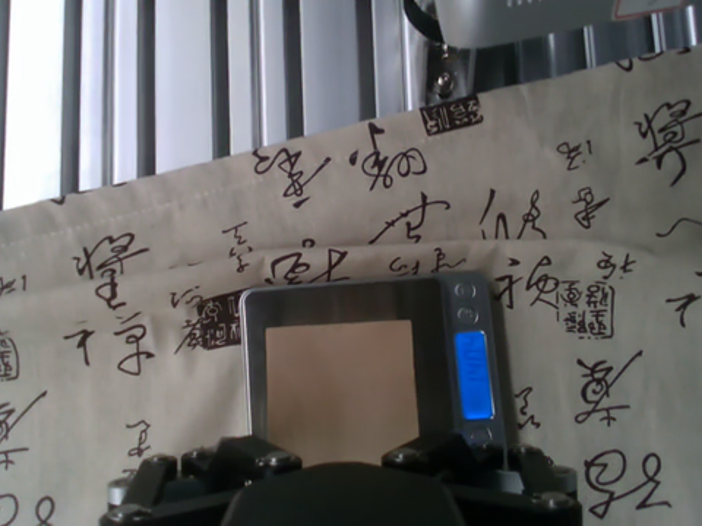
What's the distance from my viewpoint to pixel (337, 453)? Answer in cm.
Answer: 26.0 centimetres
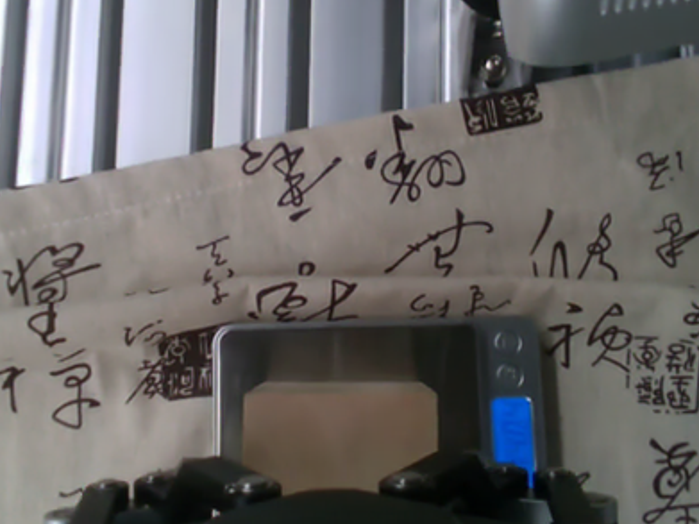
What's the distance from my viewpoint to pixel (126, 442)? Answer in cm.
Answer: 31.6 centimetres
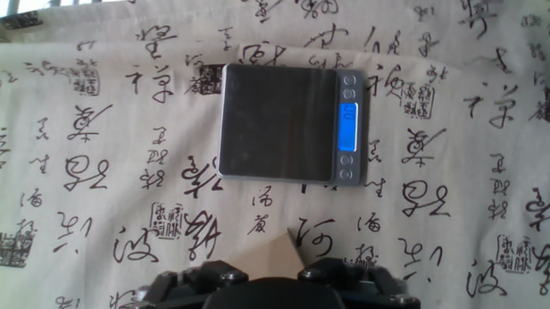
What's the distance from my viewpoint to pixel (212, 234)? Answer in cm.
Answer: 35.4 centimetres
